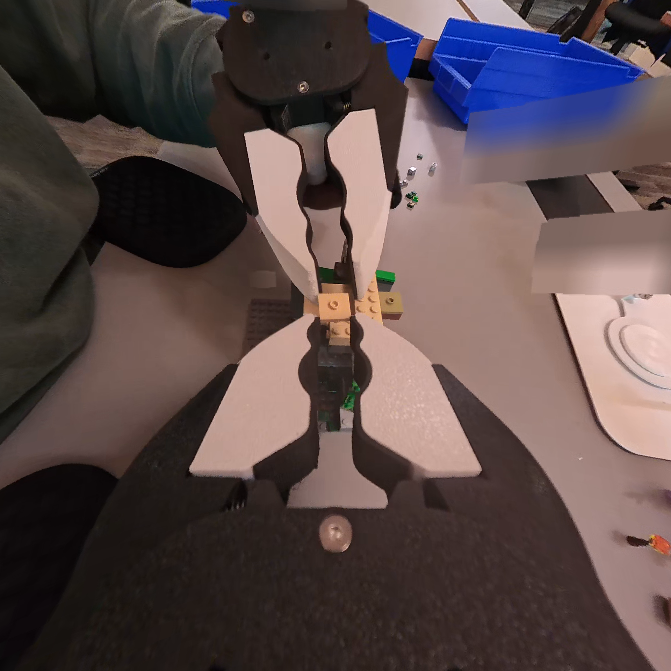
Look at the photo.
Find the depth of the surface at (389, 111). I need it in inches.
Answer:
roughly 5.5in
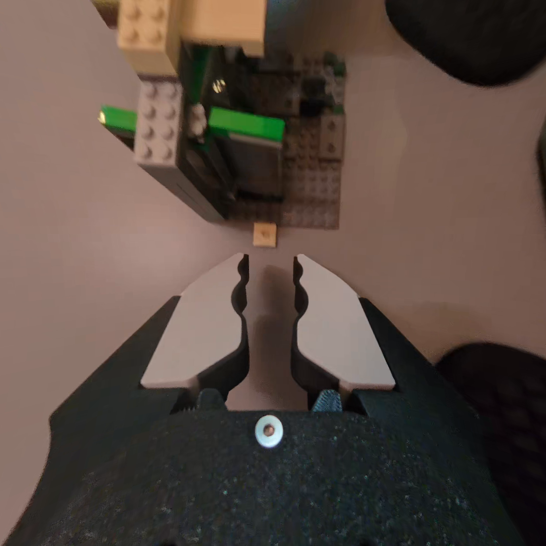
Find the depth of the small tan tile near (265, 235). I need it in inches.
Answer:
roughly 6.6in
